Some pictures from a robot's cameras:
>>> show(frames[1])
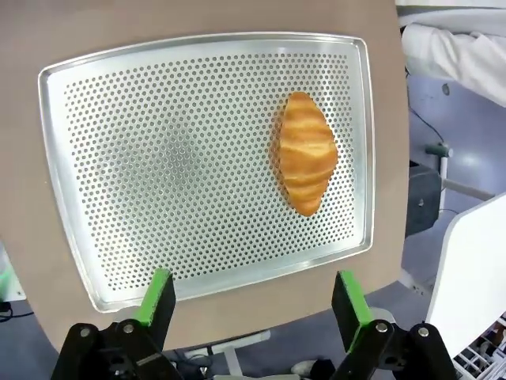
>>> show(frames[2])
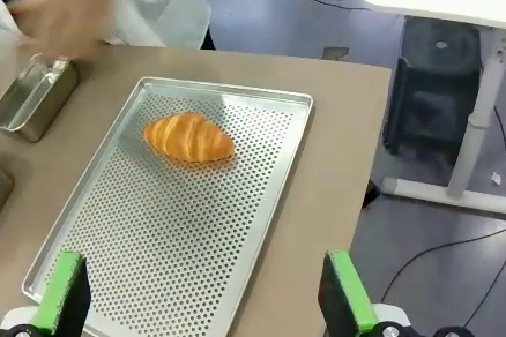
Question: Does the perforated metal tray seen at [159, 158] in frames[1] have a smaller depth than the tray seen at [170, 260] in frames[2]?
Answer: Yes

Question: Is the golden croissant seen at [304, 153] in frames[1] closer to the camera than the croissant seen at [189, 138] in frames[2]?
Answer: Yes

